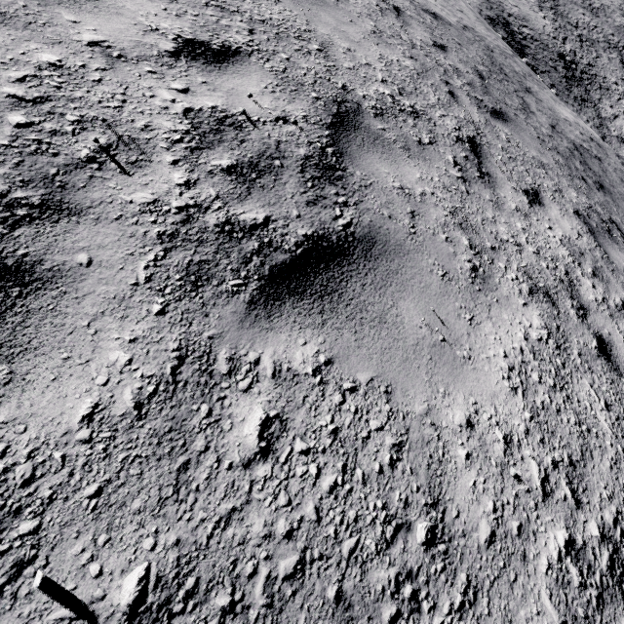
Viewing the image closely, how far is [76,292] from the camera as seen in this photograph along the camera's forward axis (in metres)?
1.21

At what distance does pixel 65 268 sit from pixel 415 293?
1.86 m

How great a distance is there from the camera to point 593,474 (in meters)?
1.92

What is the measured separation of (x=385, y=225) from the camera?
2273mm

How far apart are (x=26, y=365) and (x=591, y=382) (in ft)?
11.2

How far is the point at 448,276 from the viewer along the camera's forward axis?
2334 millimetres

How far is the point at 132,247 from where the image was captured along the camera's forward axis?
139 centimetres

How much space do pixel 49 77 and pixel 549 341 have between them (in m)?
3.67

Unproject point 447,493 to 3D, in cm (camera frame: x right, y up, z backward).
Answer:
(63, -85, -146)

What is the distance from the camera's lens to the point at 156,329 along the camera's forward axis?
1271 mm

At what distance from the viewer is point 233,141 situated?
200cm

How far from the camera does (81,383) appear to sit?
108 centimetres

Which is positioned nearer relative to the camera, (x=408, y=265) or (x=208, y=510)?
(x=208, y=510)

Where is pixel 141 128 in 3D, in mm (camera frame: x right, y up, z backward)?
(-948, 1024, -1738)

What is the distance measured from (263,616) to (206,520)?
13.7 inches

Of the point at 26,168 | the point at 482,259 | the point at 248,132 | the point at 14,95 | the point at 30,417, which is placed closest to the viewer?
the point at 30,417

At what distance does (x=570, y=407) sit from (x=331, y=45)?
13.5 ft

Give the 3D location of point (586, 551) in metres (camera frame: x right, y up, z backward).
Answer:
(1.44, -1.26, -1.64)

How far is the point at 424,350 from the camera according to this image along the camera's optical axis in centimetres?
185

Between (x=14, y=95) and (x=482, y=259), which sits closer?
(x=14, y=95)

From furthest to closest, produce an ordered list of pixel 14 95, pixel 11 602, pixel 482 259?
pixel 482 259 > pixel 14 95 > pixel 11 602

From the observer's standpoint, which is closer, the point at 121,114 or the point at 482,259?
the point at 121,114

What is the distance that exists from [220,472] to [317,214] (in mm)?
1530
